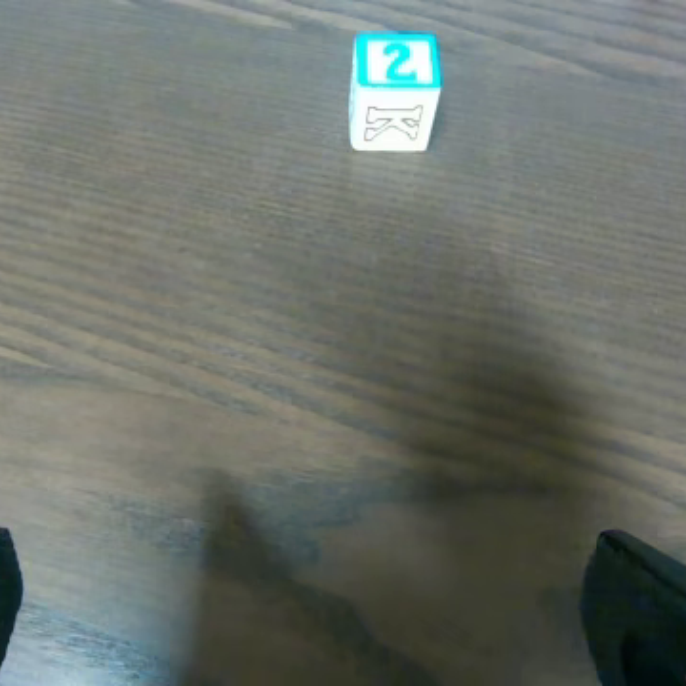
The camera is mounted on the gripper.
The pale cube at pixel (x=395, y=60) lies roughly 19 centimetres from the fingertips.
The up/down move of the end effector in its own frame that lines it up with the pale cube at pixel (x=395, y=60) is 7 centimetres up.
